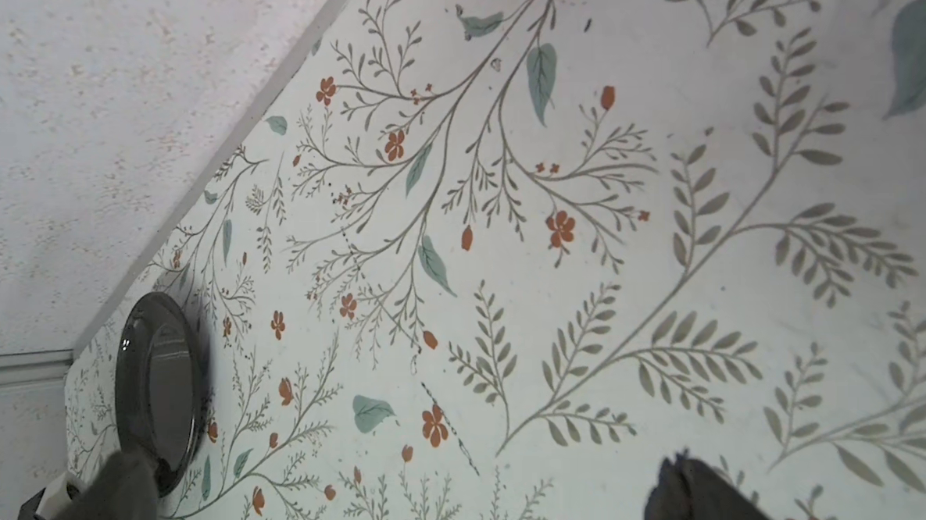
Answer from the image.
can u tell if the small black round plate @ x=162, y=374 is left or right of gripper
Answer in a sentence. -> Pretty sure it's left.
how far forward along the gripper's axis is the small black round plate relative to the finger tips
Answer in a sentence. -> The small black round plate is 280 millimetres ahead.
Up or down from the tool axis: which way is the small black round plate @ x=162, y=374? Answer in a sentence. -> Shift down.
